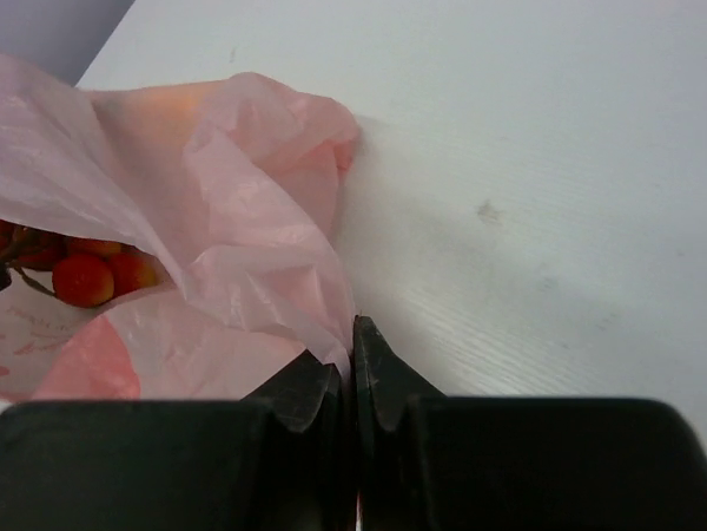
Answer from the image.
Operator: Work out how far the point at (603, 237) is from the camera's viewpoint. Report lengths in centimetres.
Robot: 26.2
Operator: How far is it from the point at (417, 360) over to the point at (603, 237) in centimetres?
Robot: 12.7
Operator: Identify whichever of the point at (417, 360) and the point at (46, 33) lies farther from the camera.
Robot: point at (46, 33)
Operator: Length of the straight line joining the point at (627, 84) and the point at (428, 131) in centimetres?
Robot: 12.6
Operator: Range to the point at (684, 102) in centimetres?
Robot: 27.2
